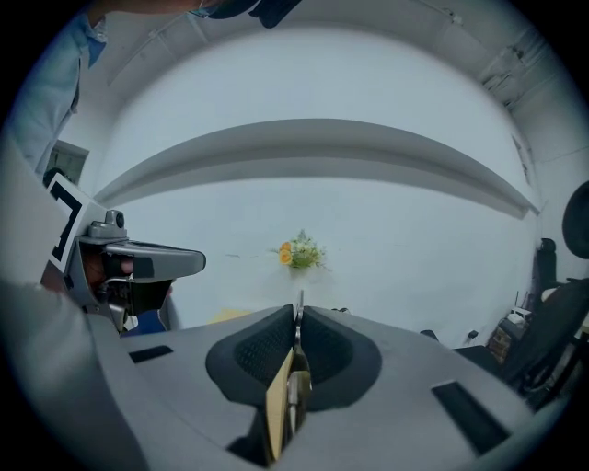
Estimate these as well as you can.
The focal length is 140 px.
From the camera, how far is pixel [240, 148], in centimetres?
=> 58.0 cm
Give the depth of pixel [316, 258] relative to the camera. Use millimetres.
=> 450 mm
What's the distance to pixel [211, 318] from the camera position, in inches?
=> 24.5 in
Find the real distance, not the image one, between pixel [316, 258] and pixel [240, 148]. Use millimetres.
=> 610 mm
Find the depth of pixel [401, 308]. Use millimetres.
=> 532 mm
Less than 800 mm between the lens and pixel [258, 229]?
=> Yep
